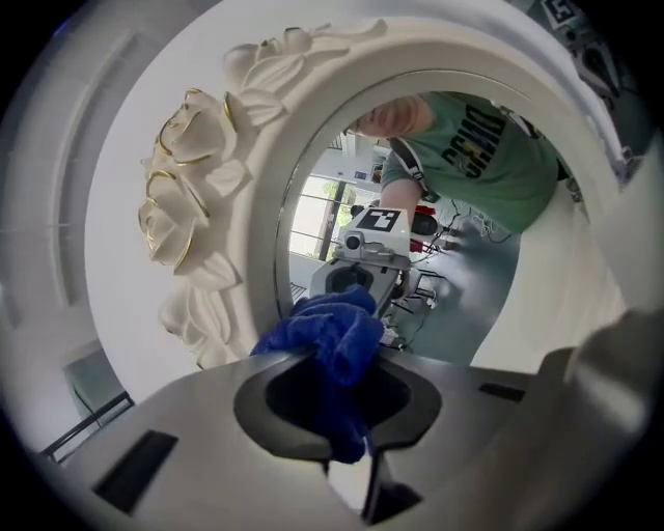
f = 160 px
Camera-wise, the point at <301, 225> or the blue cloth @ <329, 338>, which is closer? blue cloth @ <329, 338>
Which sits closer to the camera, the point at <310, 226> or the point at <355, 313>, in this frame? point at <355, 313>
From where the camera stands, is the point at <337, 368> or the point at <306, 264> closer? point at <337, 368>
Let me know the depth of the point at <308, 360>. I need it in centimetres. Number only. 8.0
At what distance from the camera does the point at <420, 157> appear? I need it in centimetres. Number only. 43.9
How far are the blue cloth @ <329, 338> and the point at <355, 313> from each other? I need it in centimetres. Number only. 2.3
